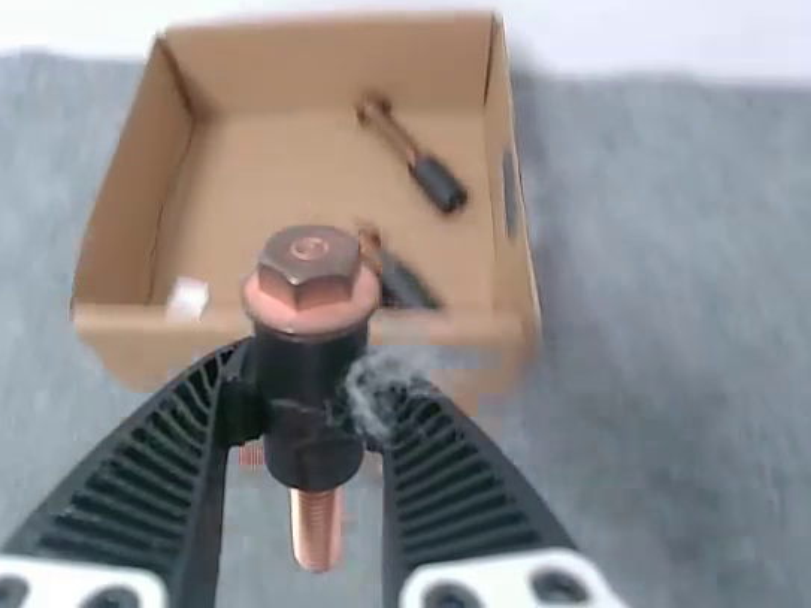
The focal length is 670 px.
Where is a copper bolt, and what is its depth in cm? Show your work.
Pixel: (315, 511)
Endpoints: (291, 530), (341, 530)
Apparent span = 341 - 291 = 50 px
Real span ≈ 1.0 cm
Depth = focal length * real span / apparent span = 670 * 1.0 / 50 = 13.4 cm
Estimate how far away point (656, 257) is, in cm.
34.3
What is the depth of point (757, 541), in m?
0.268
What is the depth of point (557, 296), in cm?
33.6
